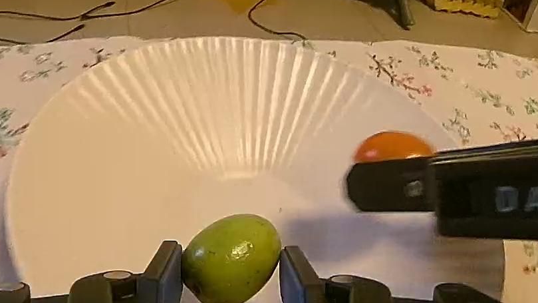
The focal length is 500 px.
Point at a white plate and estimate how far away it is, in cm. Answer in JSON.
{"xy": [169, 138], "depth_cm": 24.2}
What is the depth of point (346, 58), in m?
0.35
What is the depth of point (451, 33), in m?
1.22
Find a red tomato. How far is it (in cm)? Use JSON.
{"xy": [390, 144], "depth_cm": 17.9}
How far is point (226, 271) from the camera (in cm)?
14.1
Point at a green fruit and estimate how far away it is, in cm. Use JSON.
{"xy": [231, 258], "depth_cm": 14.2}
